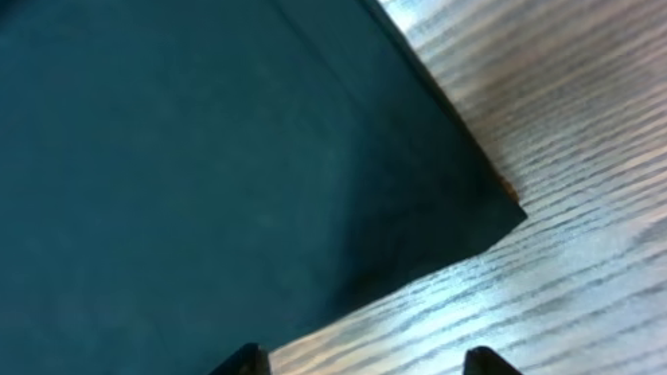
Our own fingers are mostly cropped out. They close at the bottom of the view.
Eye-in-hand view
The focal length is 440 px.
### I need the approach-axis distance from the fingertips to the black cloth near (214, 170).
The black cloth: 6.3 centimetres.

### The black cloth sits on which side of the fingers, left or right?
Going by the photo, left.

